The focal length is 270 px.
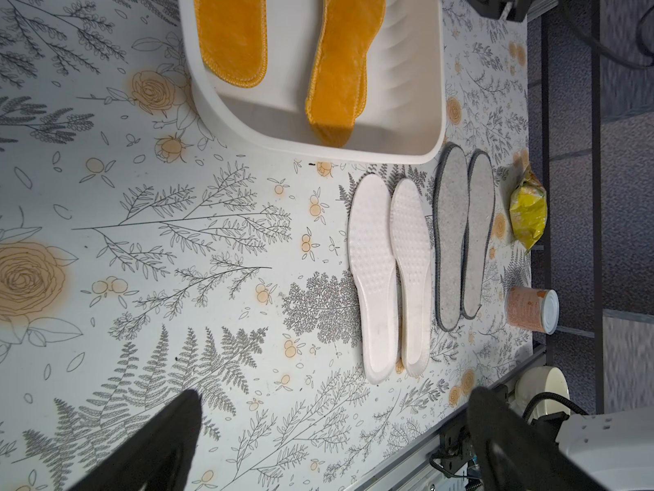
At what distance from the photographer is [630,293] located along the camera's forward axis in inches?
20.27

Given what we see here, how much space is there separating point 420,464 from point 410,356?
0.156 m

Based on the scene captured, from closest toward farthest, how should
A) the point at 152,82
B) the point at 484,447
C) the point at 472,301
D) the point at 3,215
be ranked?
the point at 484,447
the point at 3,215
the point at 152,82
the point at 472,301

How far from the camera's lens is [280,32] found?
0.255 metres

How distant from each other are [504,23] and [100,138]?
66.9 cm

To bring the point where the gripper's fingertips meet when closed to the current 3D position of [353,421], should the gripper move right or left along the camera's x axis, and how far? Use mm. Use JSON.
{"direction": "right", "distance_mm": 29}

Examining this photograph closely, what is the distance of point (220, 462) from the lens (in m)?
0.232

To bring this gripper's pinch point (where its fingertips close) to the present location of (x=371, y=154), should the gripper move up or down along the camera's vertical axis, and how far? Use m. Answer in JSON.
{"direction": "up", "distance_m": 0.120}

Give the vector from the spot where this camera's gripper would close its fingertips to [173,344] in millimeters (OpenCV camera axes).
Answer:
(-119, 21, 117)

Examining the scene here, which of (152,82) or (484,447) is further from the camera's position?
(152,82)

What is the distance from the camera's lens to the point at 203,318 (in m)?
0.224

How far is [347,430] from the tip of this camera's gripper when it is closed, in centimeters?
25.6

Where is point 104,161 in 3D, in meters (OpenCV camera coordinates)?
(-0.150, -0.053, 0.188)

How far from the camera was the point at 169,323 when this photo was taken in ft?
0.691

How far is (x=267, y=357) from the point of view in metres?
0.253

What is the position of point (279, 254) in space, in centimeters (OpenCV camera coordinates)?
(-4.4, 0.8, 25.9)

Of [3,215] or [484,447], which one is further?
[3,215]

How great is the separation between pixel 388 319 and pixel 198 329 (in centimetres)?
20.9

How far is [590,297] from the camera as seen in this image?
0.563 m

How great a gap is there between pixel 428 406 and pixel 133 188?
16.69 inches

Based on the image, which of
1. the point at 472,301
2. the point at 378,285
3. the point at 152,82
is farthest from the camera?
the point at 472,301

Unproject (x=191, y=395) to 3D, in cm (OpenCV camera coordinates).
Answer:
(-4.6, 4.8, 9.5)

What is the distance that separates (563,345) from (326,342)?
0.624m

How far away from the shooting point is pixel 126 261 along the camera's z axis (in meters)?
0.196

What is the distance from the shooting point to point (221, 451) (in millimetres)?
233

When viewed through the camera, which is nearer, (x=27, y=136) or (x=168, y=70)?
(x=27, y=136)

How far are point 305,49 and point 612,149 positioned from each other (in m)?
0.628
